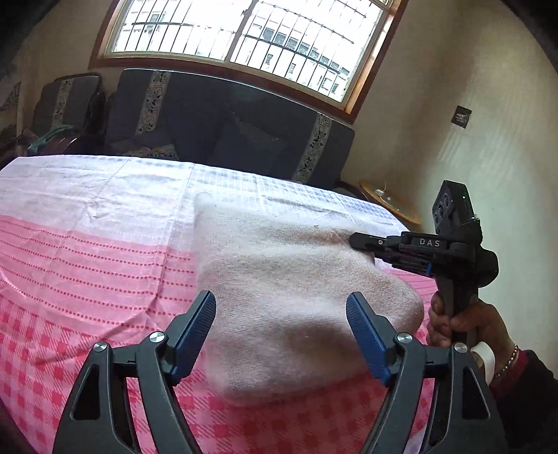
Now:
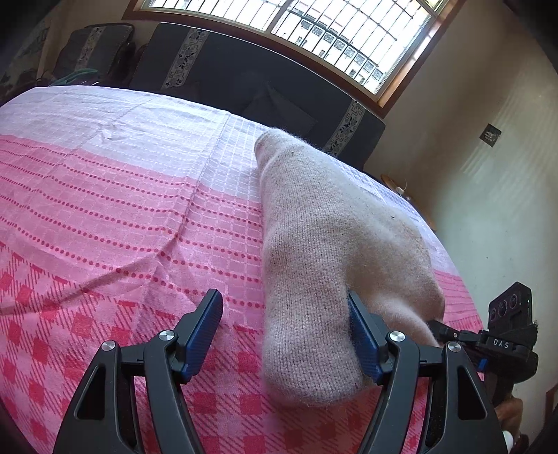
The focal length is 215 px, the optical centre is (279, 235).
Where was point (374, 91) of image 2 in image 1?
[339, 99]
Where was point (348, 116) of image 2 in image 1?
[316, 130]
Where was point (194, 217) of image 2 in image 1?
[168, 278]
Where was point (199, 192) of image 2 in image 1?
[170, 256]
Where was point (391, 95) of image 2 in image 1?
[357, 99]
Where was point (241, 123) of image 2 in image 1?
[203, 174]
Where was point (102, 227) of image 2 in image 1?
[105, 295]
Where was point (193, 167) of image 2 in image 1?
[163, 233]
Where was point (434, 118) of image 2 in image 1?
[403, 113]
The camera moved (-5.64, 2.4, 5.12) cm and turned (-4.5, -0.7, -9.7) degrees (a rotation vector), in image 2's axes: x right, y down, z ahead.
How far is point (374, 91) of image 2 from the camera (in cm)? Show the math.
Same point in image 1: (339, 99)
Lens distortion: too large to triangulate
Depth by eye ~ 125.2 cm
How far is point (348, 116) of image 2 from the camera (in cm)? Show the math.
Same point in image 1: (316, 130)
Lens distortion: too large to triangulate
Depth by eye ~ 108.8 cm
